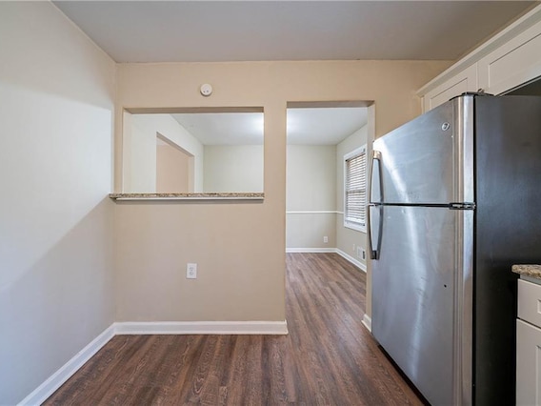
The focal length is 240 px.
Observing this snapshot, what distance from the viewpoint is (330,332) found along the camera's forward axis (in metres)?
2.02

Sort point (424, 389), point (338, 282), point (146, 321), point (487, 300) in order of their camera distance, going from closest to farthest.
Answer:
point (487, 300) → point (424, 389) → point (146, 321) → point (338, 282)

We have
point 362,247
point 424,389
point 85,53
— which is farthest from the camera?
point 362,247

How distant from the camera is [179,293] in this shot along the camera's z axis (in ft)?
6.39

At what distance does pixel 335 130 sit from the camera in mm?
4233

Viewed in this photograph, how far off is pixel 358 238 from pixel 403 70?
2.83m

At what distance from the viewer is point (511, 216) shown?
1.11 metres

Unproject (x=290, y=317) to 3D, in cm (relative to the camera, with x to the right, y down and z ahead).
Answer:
(18, 108, 225)

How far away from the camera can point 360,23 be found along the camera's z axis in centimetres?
157

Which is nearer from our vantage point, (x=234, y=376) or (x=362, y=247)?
(x=234, y=376)

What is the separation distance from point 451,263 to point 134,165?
261 centimetres

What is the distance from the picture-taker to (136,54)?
1.84 metres

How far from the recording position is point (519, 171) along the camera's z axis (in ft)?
3.64

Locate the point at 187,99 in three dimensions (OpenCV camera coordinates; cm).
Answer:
(-70, -86, 196)

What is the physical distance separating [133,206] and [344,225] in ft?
13.1

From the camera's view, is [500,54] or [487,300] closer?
[487,300]

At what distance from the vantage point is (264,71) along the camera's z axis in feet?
6.49

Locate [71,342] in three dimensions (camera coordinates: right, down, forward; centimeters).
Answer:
(-127, 89, 147)

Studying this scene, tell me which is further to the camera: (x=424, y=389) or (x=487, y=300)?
(x=424, y=389)

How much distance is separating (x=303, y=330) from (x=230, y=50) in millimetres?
2334

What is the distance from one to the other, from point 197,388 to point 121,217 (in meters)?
1.37

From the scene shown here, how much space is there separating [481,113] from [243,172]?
4614 mm

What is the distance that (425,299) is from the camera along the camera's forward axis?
1289mm
